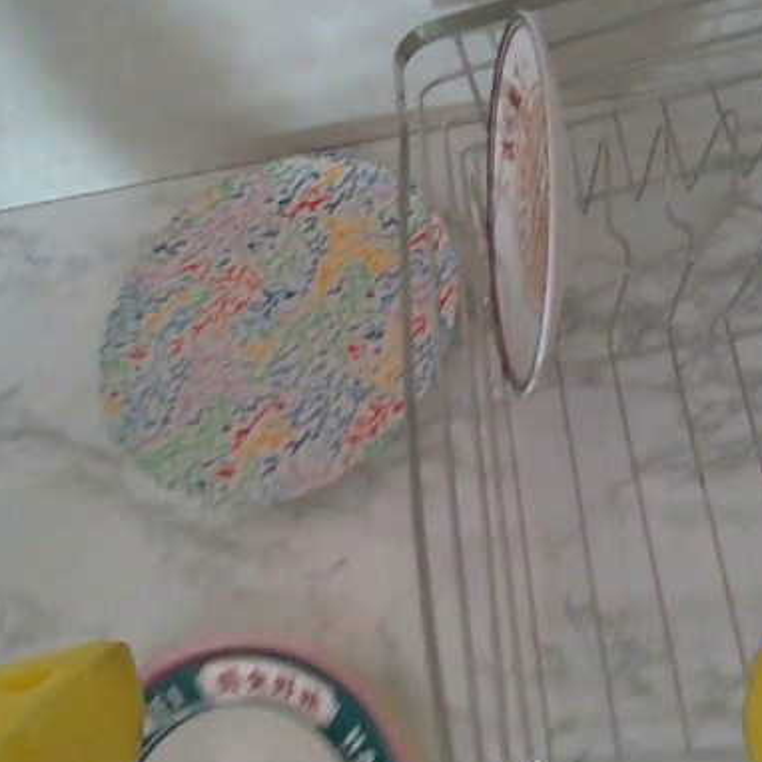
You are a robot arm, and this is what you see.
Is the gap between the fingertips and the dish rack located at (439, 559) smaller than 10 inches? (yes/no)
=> no
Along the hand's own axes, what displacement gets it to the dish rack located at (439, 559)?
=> left: 0.1 inches, then down: 7.7 inches, then forward: 11.0 inches
